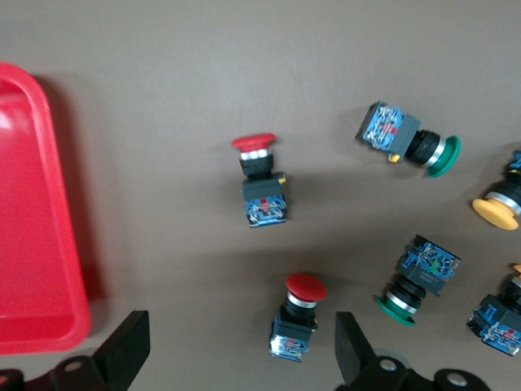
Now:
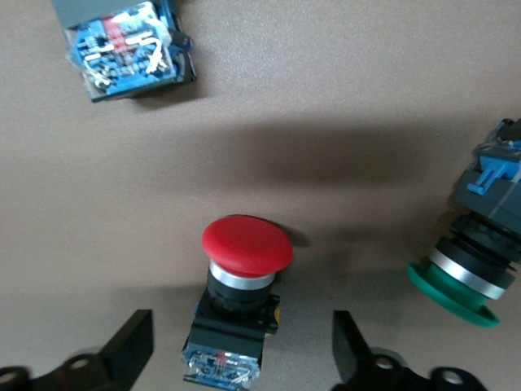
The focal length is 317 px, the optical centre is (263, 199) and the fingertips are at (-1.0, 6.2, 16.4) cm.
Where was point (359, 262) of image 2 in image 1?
[354, 296]
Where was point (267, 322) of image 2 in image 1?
[312, 324]
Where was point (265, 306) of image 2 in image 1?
[310, 317]
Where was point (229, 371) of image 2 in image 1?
[293, 349]
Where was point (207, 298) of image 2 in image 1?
[285, 311]
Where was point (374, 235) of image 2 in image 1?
[362, 284]
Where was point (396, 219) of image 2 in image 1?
[372, 276]
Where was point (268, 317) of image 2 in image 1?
[312, 322]
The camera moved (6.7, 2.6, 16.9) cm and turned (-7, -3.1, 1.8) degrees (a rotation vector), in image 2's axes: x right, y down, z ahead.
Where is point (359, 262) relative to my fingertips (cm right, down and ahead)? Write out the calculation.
Same point in image 1: (354, 296)
Lens distortion: small, but the parallax is too slight for a reliable depth
Estimated depth ≈ 15.6 cm
Right of the camera = (x − centre x) × depth / focal length = (359 − 263) × 15.6 / 317 = 4.7 cm
Down from the camera = (y − centre y) × depth / focal length = (262 − 199) × 15.6 / 317 = 3.1 cm
From the fingertips = (right, down, depth) − fingertips = (4.7, 3.1, 15.6) − (-1.0, 6.2, 16.4) = (5.7, -3.1, -0.8) cm
If I closed now, would that point be between the fingertips? no
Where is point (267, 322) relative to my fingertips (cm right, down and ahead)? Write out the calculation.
Same point in image 1: (312, 324)
Lens distortion: small
With the camera's turn undone = (312, 324) rotated by (7, 3.1, -1.8) degrees = (331, 280)
Shift in x = 331 − 267 = 64 px
Pixels from centre = 331 − 263 = 68 px
Depth = (focal length × move right − pixels from centre × move ahead) / shift = (317 × 6.7 − 68 × 16.9) / 64 = (2123.9 − 1149.2) / 64 = 974.7 / 64 = 15.2 cm
Right of the camera = (x − centre x) × depth / focal length = (267 − 263) × 15.2 / 317 = 0.2 cm
Down from the camera = (y − centre y) × depth / focal length = (322 − 199) × 15.2 / 317 = 5.9 cm
From the fingertips = (right, down, depth) − fingertips = (0.2, 5.9, 15.2) − (-1.0, 6.2, 16.4) = (1.2, -0.3, -1.2) cm
If I closed now, would that point be between the fingertips? yes
